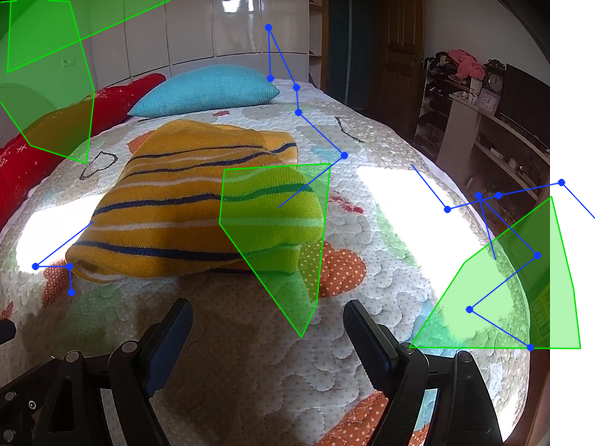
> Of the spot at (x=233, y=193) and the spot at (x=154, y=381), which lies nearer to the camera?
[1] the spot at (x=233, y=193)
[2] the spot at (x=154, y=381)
[2]
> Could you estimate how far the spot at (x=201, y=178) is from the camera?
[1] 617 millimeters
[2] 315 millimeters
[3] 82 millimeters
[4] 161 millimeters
[4]
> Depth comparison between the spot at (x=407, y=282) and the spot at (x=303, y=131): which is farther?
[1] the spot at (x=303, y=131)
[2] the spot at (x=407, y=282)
[1]
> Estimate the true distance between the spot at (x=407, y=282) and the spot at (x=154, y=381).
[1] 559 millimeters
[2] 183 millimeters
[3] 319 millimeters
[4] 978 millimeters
[2]
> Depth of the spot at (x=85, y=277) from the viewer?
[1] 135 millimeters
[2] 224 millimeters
[1]
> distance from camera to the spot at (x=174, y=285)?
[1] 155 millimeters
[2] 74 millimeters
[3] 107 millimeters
[1]
